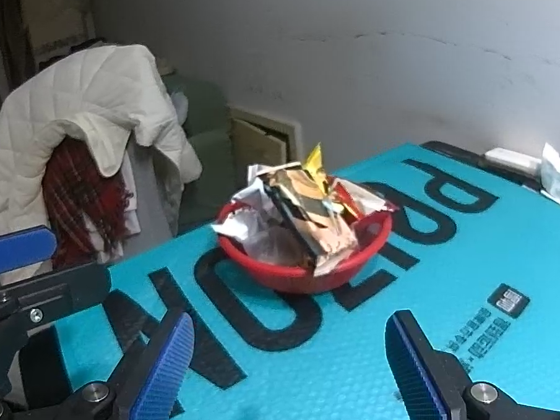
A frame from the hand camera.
If the goal is to get the red basket seen at 375,227 nearer the photo's vertical midline, should I tap its left or right side? Answer: right
In an unaltered print of this photo, which half, left or right, should you tell a friend to check for the part of the red basket seen at 375,227? Answer: right
